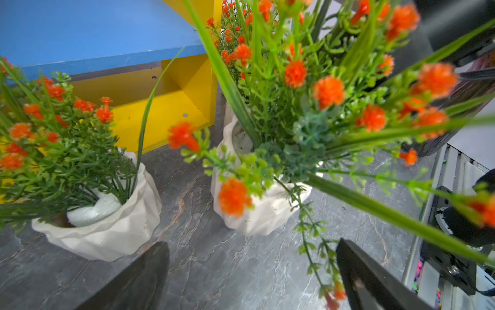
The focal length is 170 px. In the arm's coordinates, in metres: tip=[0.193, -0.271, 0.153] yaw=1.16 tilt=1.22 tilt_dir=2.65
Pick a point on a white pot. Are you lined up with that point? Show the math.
White pot: pixel (112, 238)
Where the gripper would land if lowered straight down: (222, 287)
Offset right in the picture ≈ -0.107 m
Offset up in the picture ≈ 0.025 m
Picture right, in the arm's axes = (cos(yaw), sin(yaw)) = (cos(1.16), sin(1.16)) = (0.399, 0.917)
Picture up, in the arm's axes = (-sin(yaw), cos(yaw)) = (-0.917, 0.399)
Move = offset right × picture right + offset up × picture up = -0.107 × (0.399, 0.917) + 0.025 × (-0.917, 0.399) = (-0.066, -0.088) m
New position = tip + move = (0.193, -0.271) + (-0.066, -0.088) = (0.127, -0.359) m
Distance to move = √((-0.066)² + (-0.088)²) = 0.110 m
Lined up (within 0.02 m)? 0.110 ≥ 0.02, so no
